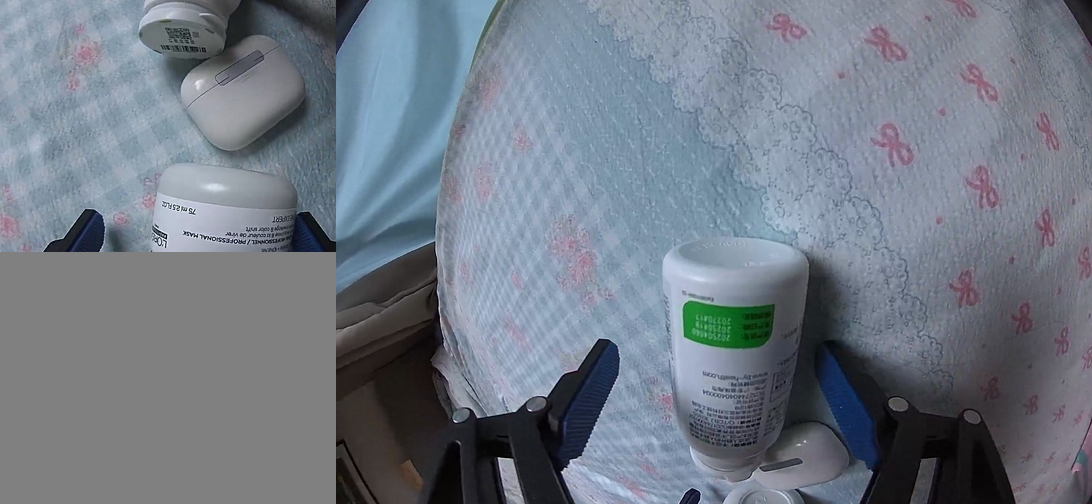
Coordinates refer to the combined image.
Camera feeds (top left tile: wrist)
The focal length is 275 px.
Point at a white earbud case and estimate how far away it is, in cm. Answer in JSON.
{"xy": [242, 92], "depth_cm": 12.0}
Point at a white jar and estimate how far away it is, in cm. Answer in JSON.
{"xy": [223, 234], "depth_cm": 7.9}
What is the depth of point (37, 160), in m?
0.122
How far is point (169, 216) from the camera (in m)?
0.087
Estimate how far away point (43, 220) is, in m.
0.119
